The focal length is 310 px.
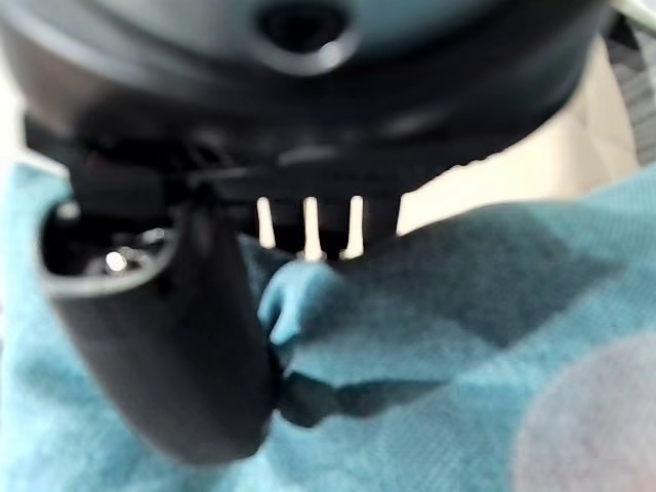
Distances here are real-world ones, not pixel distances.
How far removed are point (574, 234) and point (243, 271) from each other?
0.098m

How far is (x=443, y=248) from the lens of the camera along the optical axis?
0.318 feet

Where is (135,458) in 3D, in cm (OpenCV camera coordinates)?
(-7.3, 7.7, 11.8)

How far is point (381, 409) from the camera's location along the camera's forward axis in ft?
0.318

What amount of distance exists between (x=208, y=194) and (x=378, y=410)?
0.264 feet

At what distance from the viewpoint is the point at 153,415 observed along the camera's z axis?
77 millimetres

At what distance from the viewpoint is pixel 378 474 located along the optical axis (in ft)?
0.316

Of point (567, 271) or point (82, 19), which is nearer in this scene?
point (82, 19)

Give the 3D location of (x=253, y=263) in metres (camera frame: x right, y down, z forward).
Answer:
(-0.025, 0.003, 0.107)

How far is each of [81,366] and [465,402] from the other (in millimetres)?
142

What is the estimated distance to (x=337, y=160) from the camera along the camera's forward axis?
6.2 cm

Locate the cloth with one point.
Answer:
(431,338)

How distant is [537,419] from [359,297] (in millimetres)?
60

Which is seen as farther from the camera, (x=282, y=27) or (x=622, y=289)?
(x=622, y=289)

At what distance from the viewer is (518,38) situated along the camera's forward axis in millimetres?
45

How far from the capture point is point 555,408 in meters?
0.086

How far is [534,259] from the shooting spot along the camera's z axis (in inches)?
3.75

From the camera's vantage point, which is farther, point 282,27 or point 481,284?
point 481,284
